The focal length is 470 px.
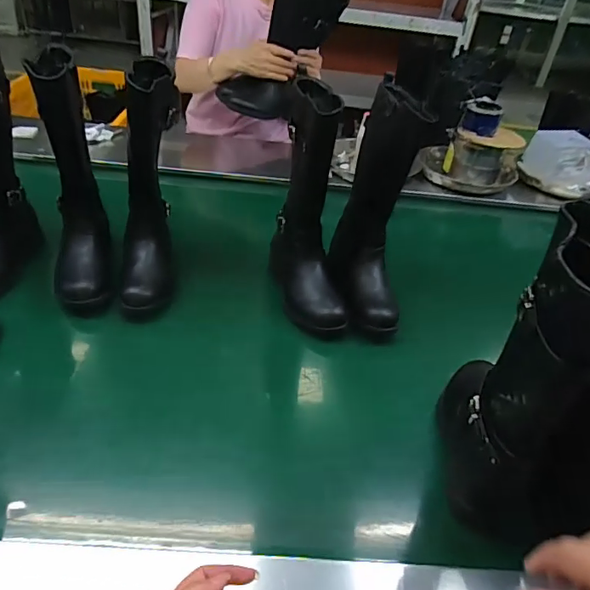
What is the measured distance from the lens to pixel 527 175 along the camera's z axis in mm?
1226

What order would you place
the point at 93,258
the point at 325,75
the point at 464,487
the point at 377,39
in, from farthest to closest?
the point at 377,39 → the point at 325,75 → the point at 93,258 → the point at 464,487

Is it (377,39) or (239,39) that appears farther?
(377,39)

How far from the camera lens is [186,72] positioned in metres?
1.302

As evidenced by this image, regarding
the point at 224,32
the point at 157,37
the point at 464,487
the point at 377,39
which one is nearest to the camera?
the point at 464,487

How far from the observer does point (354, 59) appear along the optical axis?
1.813 meters

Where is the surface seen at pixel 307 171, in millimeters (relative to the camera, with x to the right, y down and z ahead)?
(17, -174, 665)

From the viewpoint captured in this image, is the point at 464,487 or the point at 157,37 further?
the point at 157,37

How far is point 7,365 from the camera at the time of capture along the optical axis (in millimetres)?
659

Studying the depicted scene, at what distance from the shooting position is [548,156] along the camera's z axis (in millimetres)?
1192

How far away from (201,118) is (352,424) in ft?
3.809

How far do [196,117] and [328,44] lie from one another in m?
0.762

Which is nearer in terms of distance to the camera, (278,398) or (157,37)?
(278,398)

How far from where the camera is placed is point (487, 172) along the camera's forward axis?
1.179 metres

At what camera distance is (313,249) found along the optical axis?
0.742 meters

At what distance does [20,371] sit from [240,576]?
1.547ft

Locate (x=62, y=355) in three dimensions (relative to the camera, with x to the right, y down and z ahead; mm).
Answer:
(-382, 100, 775)

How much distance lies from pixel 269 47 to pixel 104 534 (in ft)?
3.593

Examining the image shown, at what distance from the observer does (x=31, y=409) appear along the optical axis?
2.287ft

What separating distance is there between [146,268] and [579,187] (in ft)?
3.546

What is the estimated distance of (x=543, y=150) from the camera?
1.200 m

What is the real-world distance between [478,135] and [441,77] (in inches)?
13.17

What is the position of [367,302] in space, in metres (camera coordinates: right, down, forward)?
(0.114, 0.011, 0.738)
